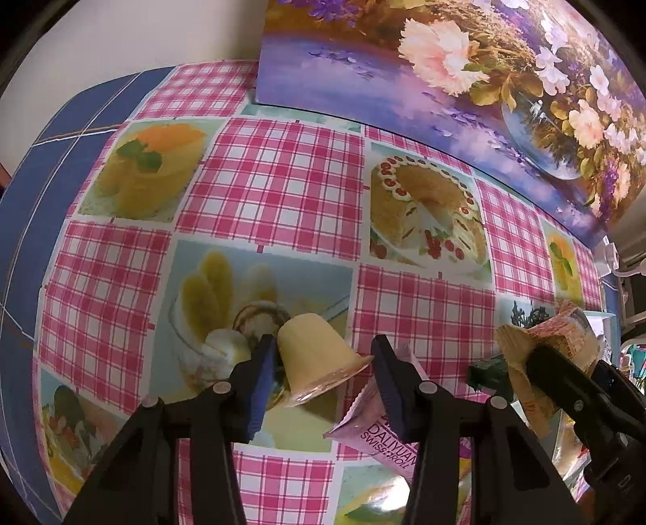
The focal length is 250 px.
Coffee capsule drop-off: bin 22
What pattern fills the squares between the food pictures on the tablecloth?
Pink and white checks
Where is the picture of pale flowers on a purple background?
It is lying on the far edge of the patterned tablecloth.
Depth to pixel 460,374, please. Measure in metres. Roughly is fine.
Approx. 0.15 metres
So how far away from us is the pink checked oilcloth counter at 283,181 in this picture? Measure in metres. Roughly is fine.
Approx. 0.17 metres
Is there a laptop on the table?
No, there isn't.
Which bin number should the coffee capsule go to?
Bin 22
